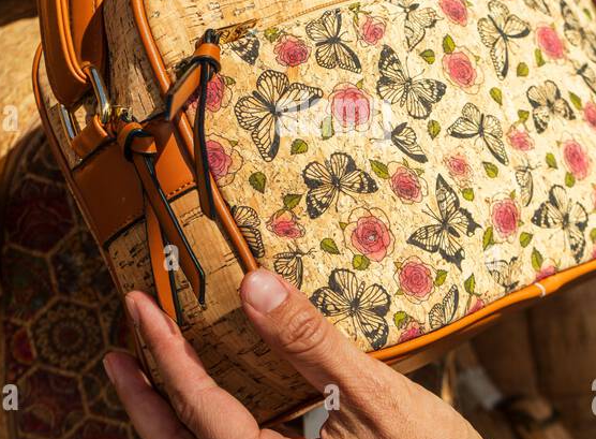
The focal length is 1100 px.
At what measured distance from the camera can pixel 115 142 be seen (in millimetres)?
755

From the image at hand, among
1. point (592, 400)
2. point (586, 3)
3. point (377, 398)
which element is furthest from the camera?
point (592, 400)

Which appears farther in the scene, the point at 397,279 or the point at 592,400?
the point at 592,400

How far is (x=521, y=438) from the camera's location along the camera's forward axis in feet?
4.07

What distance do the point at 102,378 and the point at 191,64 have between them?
346 millimetres

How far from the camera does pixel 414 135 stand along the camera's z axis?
77 centimetres

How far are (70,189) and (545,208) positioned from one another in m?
0.35

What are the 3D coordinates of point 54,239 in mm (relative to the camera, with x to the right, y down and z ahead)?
(-208, 17, 951)

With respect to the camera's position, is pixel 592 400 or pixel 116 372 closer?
pixel 116 372

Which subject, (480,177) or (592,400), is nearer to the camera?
(480,177)

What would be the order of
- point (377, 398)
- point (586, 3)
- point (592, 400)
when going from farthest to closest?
point (592, 400), point (586, 3), point (377, 398)

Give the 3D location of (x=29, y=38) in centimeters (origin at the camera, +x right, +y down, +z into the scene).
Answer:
(-25, -17, 102)

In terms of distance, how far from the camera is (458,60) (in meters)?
0.81

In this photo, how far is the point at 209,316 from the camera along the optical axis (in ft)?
2.47

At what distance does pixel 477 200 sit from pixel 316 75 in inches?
5.8

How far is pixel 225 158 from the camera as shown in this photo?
2.42ft

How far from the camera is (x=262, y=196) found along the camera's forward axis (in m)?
0.74

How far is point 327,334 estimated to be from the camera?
719 mm

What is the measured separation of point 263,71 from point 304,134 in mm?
52

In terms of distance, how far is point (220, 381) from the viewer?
80cm

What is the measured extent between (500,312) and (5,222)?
433 mm

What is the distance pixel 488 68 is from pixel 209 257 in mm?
255

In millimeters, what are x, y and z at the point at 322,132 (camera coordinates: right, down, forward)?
(17, -59, 748)
